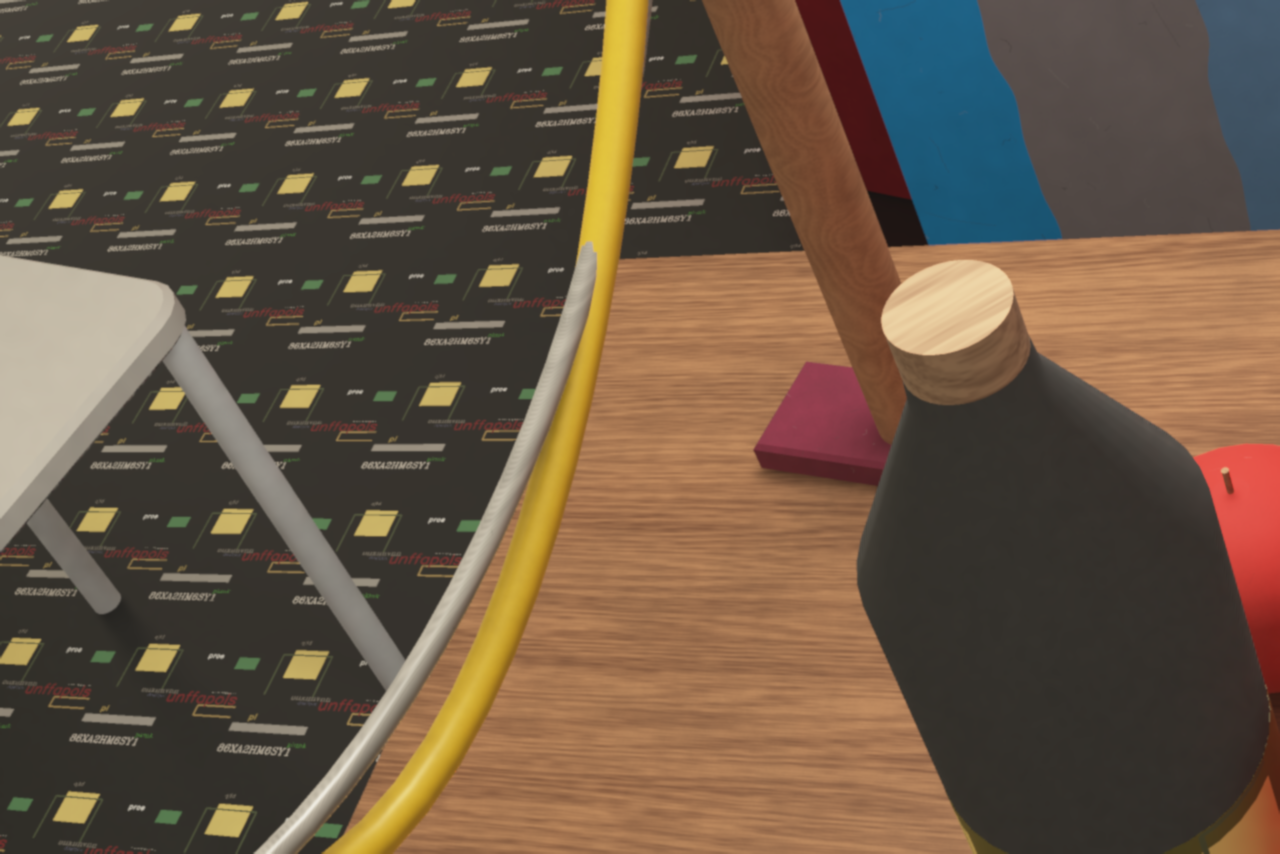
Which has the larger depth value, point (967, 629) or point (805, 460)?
point (805, 460)
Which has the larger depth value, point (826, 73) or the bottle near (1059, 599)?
point (826, 73)
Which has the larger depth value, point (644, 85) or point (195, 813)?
point (644, 85)
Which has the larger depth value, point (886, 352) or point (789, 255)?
point (789, 255)
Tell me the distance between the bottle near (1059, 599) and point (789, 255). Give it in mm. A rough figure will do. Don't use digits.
five hundred thirty-two millimetres
